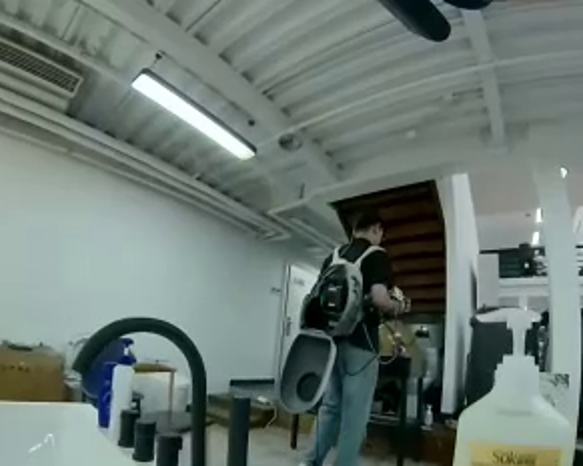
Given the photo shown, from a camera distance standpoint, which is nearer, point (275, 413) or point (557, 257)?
point (557, 257)

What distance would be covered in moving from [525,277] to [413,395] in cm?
599.2

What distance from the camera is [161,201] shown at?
3.450m

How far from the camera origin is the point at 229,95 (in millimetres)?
2335

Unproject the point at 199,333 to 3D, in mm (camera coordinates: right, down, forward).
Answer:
(-1144, 1175, 3469)

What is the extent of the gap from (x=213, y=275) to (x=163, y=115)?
194.0cm

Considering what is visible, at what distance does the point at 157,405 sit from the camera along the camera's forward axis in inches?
84.75

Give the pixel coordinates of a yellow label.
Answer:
(511, 455)

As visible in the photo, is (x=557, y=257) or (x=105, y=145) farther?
(x=105, y=145)

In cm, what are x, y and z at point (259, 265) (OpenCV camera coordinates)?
(-47.5, 46.1, 446.8)

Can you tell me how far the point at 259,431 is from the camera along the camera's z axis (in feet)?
8.146

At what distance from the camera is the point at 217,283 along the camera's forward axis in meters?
3.842

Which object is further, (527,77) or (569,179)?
(569,179)

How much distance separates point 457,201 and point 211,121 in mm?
2427

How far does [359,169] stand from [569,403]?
110.64 inches

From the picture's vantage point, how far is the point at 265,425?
8.599 ft

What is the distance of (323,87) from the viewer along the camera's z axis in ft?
7.958

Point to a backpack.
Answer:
[347, 321]

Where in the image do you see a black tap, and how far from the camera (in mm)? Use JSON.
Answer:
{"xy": [199, 395], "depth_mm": 426}

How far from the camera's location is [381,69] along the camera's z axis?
2.181m
